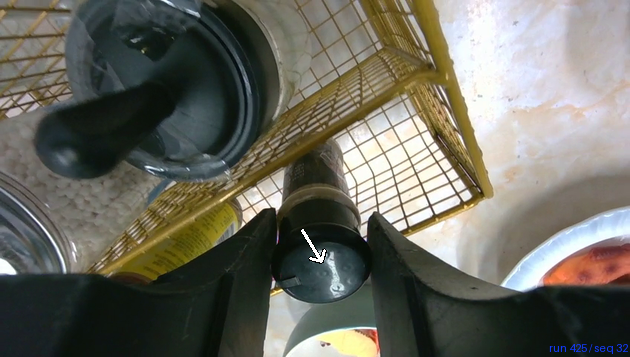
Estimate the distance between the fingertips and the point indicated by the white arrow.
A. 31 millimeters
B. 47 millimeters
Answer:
A. 31 millimeters
